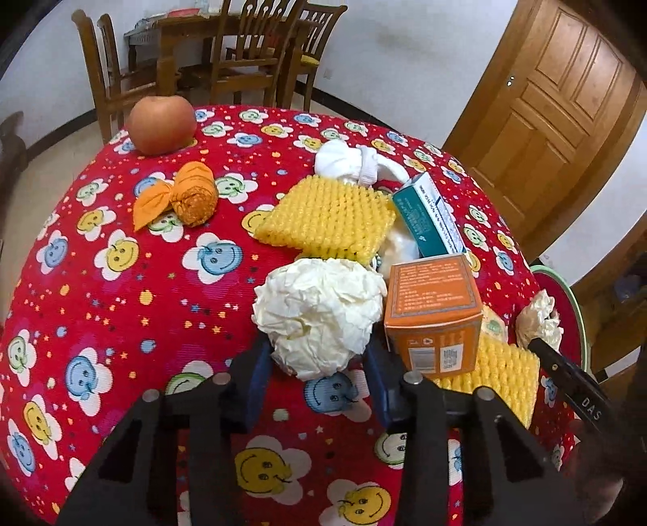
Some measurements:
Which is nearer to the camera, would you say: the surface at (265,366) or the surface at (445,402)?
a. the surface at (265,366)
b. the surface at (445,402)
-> b
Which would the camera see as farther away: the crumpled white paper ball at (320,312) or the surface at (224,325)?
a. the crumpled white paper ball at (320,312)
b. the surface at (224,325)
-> b
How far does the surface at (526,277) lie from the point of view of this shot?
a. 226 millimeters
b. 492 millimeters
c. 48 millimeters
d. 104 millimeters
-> a
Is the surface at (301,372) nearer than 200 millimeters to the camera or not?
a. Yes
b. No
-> a
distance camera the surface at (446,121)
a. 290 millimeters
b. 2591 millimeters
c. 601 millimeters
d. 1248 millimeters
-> d
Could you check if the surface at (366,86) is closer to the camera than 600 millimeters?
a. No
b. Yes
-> a
